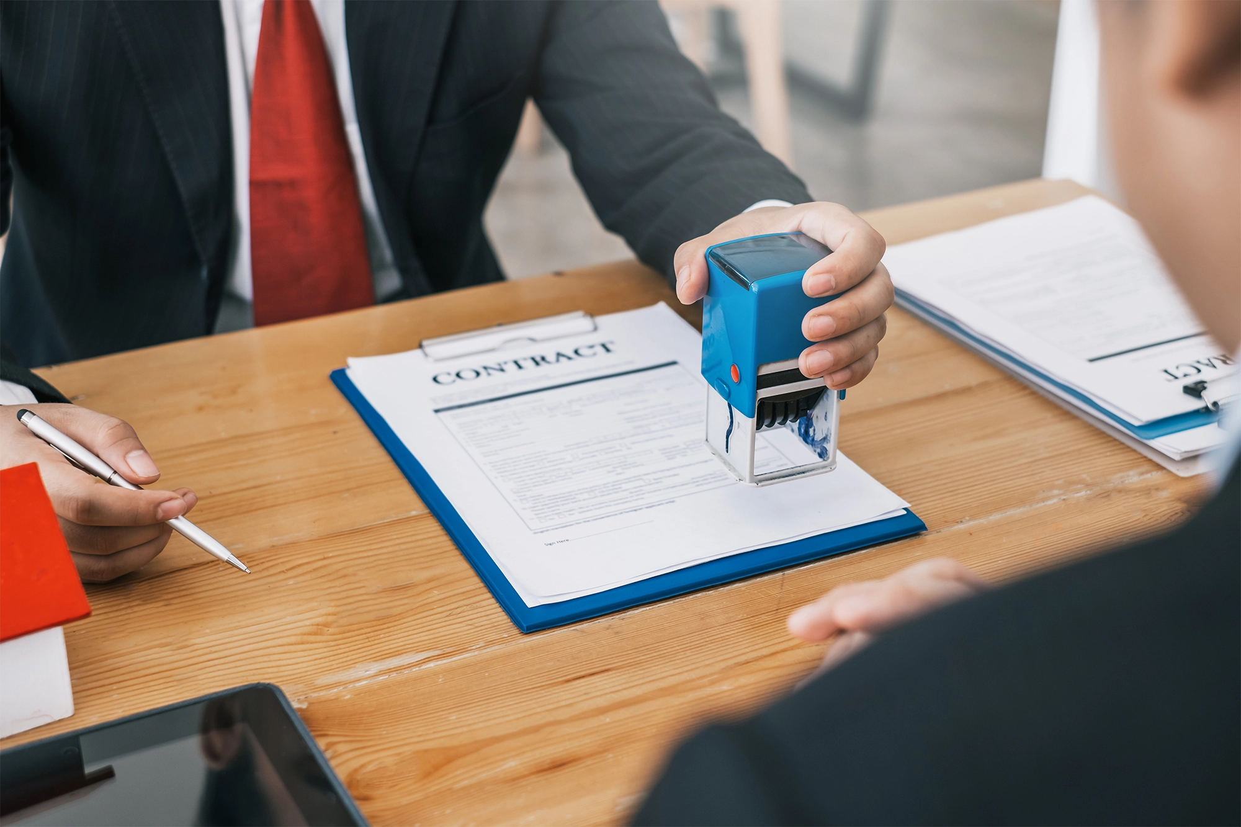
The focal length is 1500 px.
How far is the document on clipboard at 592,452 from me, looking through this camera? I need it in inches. Around 33.7 in.
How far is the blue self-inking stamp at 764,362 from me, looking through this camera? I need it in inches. Around 29.9 in.
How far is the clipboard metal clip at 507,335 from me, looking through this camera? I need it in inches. Around 38.3 in.
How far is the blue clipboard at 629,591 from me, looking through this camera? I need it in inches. Around 29.6 in.
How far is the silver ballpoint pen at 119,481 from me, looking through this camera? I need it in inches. Around 30.5 in.
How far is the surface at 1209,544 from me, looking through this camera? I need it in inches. Around 17.5 in.
